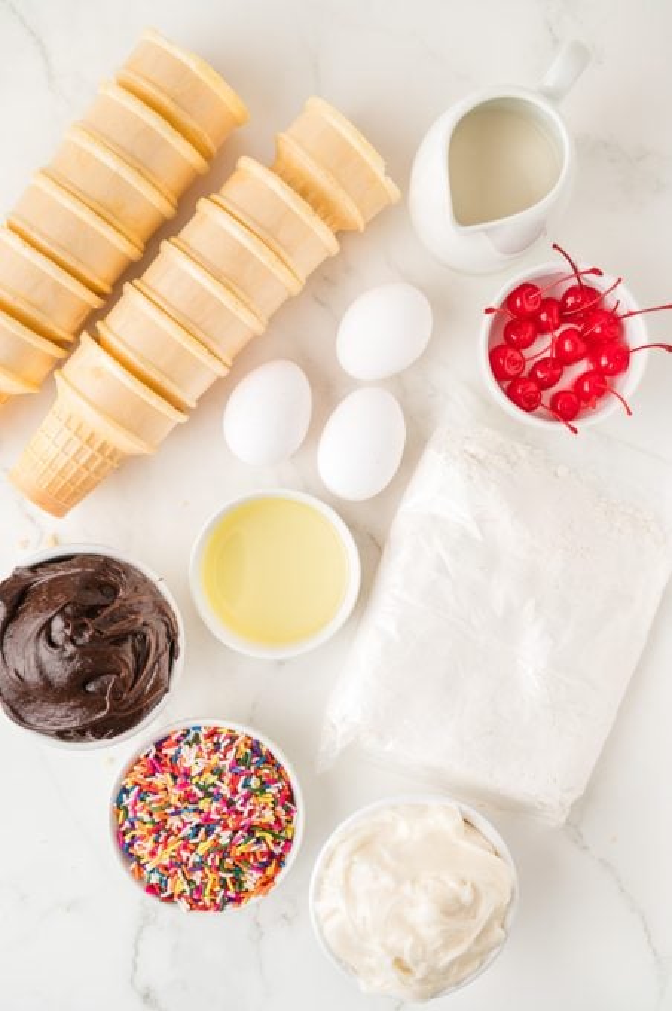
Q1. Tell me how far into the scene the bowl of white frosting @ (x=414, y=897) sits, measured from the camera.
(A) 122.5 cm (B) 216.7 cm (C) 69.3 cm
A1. C

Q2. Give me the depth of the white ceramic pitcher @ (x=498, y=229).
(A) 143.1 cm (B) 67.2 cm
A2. B

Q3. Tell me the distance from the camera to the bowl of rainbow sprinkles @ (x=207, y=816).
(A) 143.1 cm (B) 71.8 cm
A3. B

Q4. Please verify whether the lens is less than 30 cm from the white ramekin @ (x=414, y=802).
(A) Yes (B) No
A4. B

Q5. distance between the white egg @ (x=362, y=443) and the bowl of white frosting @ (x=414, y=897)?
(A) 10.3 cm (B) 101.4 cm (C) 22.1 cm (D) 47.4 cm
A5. C

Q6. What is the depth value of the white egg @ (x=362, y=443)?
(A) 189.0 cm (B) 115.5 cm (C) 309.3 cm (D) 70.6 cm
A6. D

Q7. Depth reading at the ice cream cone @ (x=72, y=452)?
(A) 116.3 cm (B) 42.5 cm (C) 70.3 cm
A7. C

